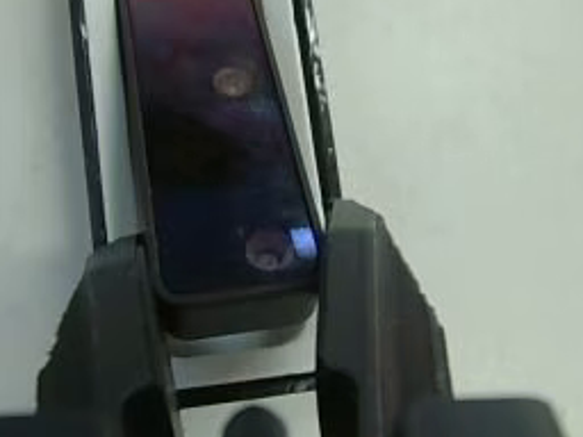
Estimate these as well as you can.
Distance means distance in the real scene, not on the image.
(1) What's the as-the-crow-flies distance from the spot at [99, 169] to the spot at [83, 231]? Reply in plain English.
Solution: The distance is about 2.5 centimetres.
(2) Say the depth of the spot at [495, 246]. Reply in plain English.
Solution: The camera is 16.7 centimetres from the spot at [495, 246].
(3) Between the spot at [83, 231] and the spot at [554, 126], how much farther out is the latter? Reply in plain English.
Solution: About 2.8 centimetres further away.
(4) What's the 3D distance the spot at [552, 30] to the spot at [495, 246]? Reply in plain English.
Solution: ~6.2 centimetres
